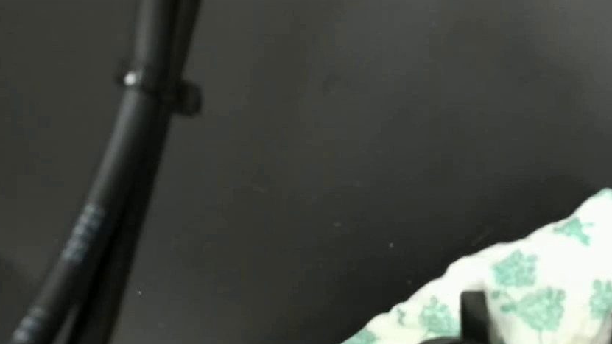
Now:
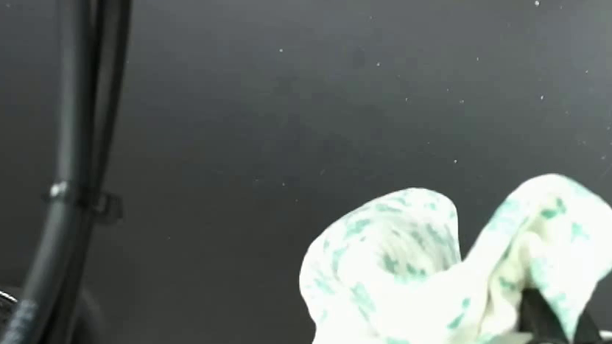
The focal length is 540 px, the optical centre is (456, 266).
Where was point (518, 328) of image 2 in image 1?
moved
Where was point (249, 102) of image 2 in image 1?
[359, 54]
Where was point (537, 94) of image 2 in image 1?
out of view
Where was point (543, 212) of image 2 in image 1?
moved
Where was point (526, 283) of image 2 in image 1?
moved
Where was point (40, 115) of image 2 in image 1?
out of view
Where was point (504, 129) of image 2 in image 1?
out of view
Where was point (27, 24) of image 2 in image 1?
out of view
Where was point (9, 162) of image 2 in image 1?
out of view
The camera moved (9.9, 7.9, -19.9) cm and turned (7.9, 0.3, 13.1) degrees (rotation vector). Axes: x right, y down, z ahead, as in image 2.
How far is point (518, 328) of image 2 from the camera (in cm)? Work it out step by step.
Same point in image 1: it moved, so can't triangulate
Depth by eye ≈ 17.1 cm
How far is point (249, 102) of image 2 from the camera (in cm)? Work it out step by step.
Same point in image 1: (359, 54)
Lens distortion: small
With the camera's turn undone = (359, 54) rotated by (-7.9, -0.3, -13.1) degrees = (324, 161)
Disparity in x = 324 - 249 = 75 px
Pixels from centre = 324 - 456 = -132 px
Depth = (focal length × move right - pixels from centre × move ahead) / disparity = (540 × 9.9 - (-132) × (-19.9)) / 75 = (5346 - 2626.8) / 75 = 2719.2 / 75 = 36.3 cm
